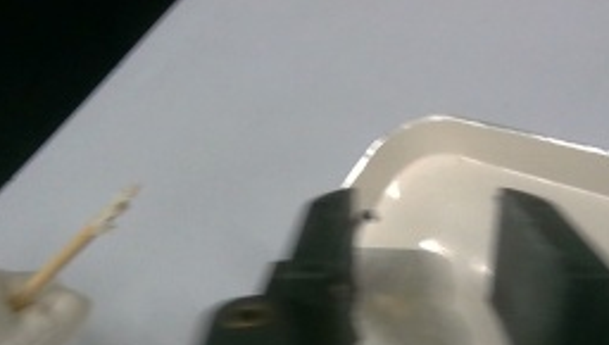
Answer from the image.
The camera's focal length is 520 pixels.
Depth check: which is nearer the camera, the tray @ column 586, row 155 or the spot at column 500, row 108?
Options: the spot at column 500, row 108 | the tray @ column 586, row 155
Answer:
the tray @ column 586, row 155
